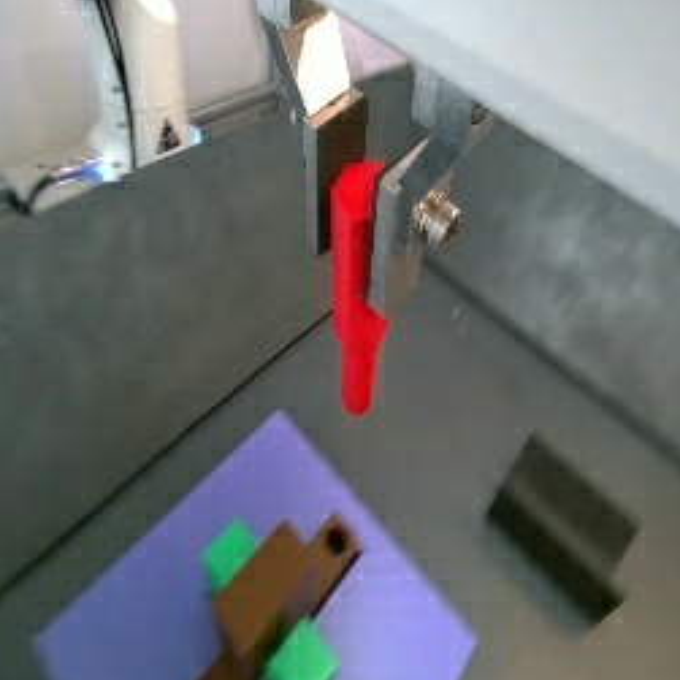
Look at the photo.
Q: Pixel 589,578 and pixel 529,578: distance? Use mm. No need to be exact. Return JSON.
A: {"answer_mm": 54}
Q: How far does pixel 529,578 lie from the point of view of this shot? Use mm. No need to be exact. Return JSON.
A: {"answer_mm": 417}
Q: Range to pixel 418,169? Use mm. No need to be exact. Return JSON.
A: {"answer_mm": 108}
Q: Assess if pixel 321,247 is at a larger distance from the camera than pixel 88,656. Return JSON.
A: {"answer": false}
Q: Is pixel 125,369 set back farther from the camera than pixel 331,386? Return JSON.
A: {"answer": false}
